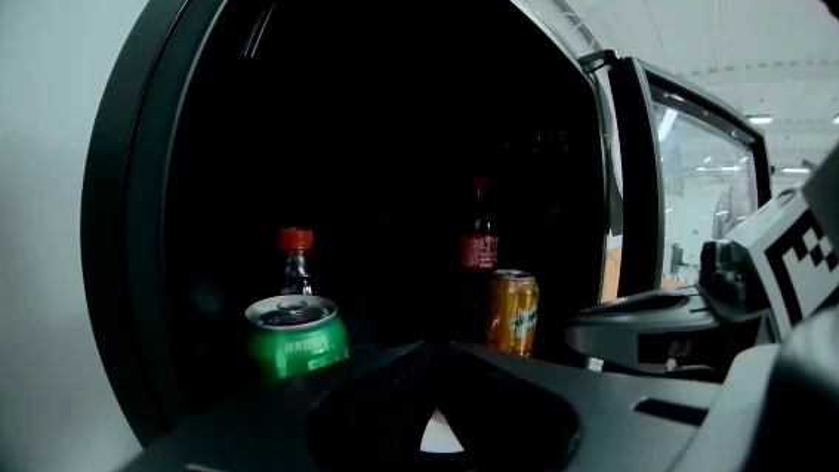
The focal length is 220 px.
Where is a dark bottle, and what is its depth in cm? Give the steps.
Position in the image: (477, 241)
Endpoints: (459, 259), (496, 259)
Apparent span = 496 - 459 = 37 px
Physical span ≈ 4.8 cm
Distance = focal length · physical span / apparent span = 220 · 4.8 / 37 = 28.5 cm
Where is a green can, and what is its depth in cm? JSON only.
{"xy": [299, 333], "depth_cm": 9.5}
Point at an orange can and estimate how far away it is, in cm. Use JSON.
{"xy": [512, 295], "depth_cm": 22.9}
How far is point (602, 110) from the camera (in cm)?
21.6
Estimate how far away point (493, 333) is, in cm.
23.6
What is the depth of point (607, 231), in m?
0.220
